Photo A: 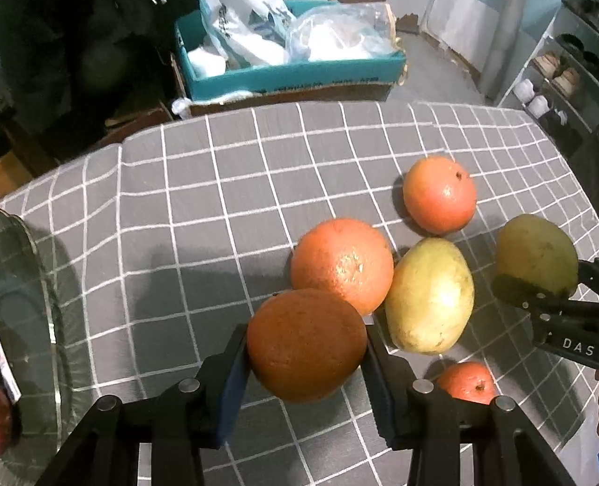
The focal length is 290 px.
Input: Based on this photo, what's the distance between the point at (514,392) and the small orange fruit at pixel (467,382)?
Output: 88 millimeters
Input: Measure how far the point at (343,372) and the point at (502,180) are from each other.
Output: 324 millimeters
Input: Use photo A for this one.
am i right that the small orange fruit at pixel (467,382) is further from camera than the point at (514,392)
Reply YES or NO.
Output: NO
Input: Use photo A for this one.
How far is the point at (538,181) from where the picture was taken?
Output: 288 millimeters
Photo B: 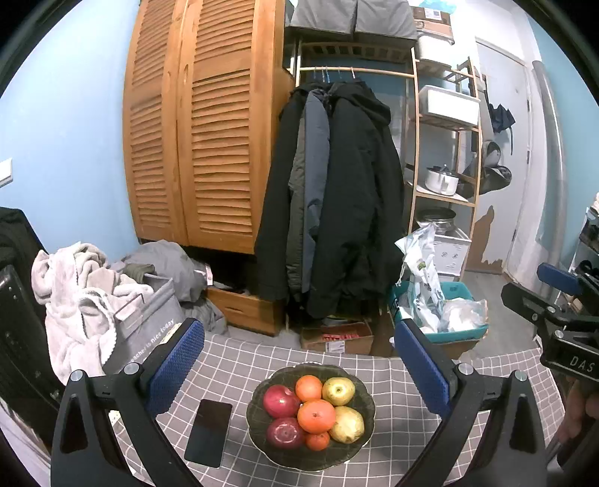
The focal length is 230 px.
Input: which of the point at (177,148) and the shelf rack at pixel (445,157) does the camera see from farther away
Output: the shelf rack at pixel (445,157)
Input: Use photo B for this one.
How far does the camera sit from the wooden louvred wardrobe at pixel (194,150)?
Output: 721 millimeters
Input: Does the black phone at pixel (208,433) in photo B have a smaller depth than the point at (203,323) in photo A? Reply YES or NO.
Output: NO
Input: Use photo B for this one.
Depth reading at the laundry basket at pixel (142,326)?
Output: 456 millimeters
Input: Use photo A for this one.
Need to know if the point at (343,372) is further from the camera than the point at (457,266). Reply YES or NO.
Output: NO
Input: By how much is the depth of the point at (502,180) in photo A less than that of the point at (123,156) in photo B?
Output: 530 millimeters
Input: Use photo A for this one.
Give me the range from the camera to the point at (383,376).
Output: 77 millimeters
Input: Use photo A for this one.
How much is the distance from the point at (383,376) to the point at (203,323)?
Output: 123 millimeters
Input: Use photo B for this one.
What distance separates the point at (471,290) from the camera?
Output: 1340 millimeters
